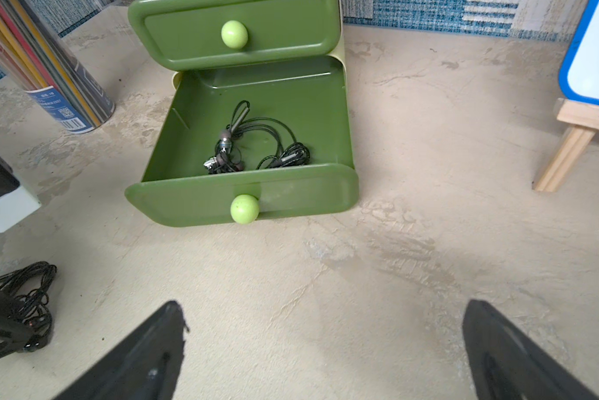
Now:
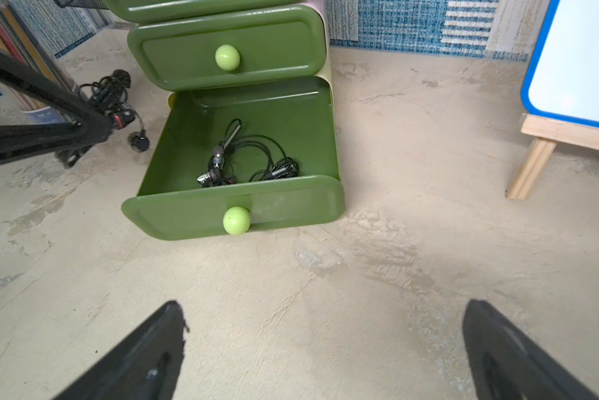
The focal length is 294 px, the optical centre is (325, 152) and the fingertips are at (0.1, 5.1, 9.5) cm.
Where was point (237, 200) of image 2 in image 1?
[244, 187]
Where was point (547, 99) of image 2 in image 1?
[589, 83]
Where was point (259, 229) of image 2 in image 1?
[268, 217]
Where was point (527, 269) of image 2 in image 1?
[555, 268]
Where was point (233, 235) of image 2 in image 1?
[241, 223]
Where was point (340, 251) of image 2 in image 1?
[353, 242]
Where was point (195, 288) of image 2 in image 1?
[202, 277]
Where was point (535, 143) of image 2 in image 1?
[570, 132]
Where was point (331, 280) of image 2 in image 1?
[343, 273]
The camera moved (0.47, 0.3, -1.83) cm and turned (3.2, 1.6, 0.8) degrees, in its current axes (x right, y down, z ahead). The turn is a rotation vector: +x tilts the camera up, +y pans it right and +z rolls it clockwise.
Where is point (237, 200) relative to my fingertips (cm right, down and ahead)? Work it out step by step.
Same point in image 1: (244, 187)
Lens distortion: small
Without the rotation = (244, 187) rotated by (-3.2, -1.6, -0.8) degrees = (235, 205)
Shift in y = 205 - 200 = 5 px, too small to triangulate
Estimated depth ~ 26.4 cm
Right of the camera ~ -7.9 cm
Down from the camera ~ 4.0 cm
From the fingertips = (right, down, depth) - fingertips = (-7.9, 4.0, 26.4) - (0.1, 5.1, 9.5) = (-8.0, -1.1, 16.9) cm
Is that point where the fingertips would close? no
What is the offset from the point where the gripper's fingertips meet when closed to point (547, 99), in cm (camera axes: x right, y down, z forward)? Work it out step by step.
Same point in image 1: (589, 83)
Lens distortion: small
Without the rotation = (589, 83) rotated by (-3.2, -1.6, -0.8) degrees = (571, 98)
Shift in x = 571 - 547 = 24 px
Pixels from centre = 571 - 325 = 246 px
Depth = (focal length * move right - pixels from centre * move ahead) / shift = (294 * 0.47 - 246 * (-1.83)) / 24 = (138.18 - (-450.18)) / 24 = 588.36 / 24 = 24.5 cm
Right of the camera ~ 18.6 cm
Down from the camera ~ -4.1 cm
From the fingertips = (right, down, depth) - fingertips = (18.6, -4.1, 24.5) - (0.1, 5.1, 9.5) = (18.5, -9.2, 15.0) cm
Is that point where the fingertips would close? no
